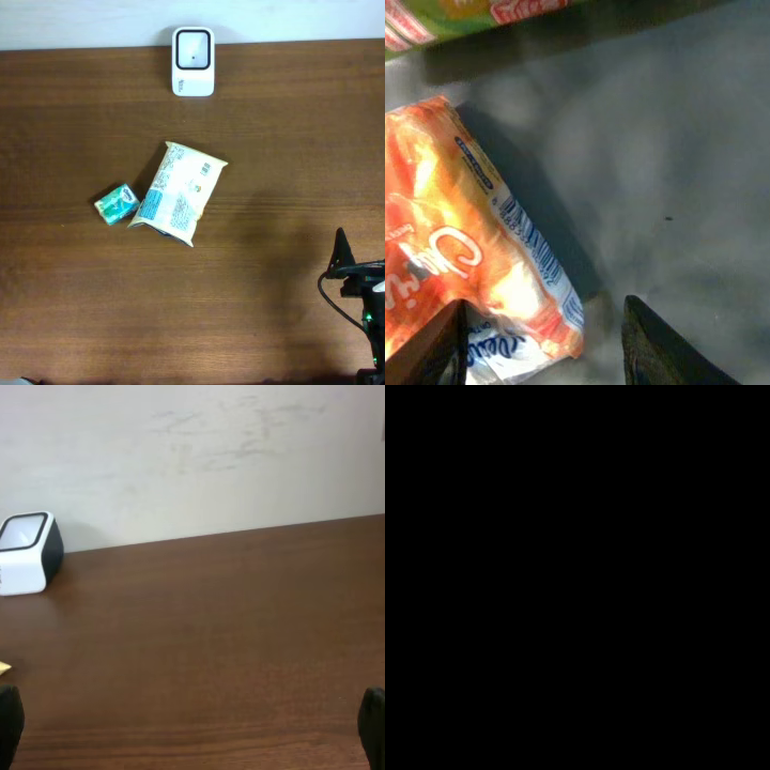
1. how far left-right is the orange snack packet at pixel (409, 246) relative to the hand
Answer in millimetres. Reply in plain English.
Just about 30mm left.
